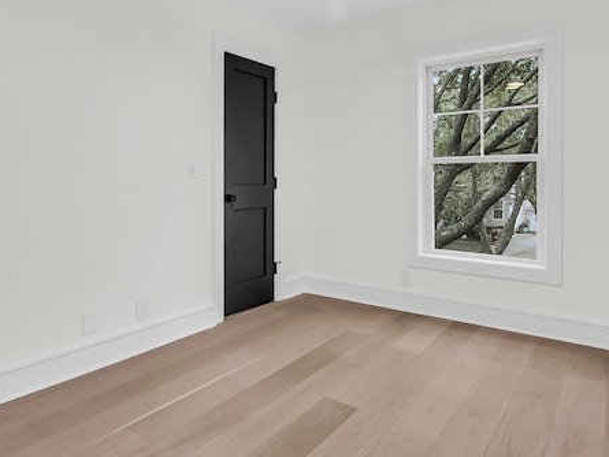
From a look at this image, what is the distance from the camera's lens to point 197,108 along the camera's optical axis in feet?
10.9

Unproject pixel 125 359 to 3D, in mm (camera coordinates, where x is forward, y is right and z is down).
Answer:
(2894, -1158, 842)

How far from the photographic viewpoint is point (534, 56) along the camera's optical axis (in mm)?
3232

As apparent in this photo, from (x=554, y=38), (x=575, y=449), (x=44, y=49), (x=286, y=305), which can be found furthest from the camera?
(x=286, y=305)

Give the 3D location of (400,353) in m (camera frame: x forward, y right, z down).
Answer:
(2.92, 0.64, 0.83)

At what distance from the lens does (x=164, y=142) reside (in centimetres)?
312

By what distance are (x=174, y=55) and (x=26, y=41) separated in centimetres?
99

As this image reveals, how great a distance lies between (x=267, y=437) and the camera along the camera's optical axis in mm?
1979

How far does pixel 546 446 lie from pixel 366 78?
3.17 metres

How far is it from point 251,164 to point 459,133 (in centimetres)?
181

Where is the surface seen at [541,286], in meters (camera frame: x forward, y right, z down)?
(3.20, 1.75, 0.42)

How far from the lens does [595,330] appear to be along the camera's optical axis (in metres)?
2.98

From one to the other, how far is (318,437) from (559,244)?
224cm

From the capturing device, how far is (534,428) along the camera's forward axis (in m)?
2.03

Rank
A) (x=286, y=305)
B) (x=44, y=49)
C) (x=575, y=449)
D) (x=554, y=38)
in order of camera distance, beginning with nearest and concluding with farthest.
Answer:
1. (x=575, y=449)
2. (x=44, y=49)
3. (x=554, y=38)
4. (x=286, y=305)

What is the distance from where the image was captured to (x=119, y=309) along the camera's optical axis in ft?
9.52

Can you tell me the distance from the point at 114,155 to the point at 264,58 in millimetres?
1731

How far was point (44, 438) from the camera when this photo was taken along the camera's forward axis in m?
2.01

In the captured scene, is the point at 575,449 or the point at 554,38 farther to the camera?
the point at 554,38

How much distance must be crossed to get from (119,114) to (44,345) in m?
1.45

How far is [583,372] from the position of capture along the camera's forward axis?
102 inches

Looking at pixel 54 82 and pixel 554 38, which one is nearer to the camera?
pixel 54 82

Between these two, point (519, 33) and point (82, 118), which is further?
point (519, 33)
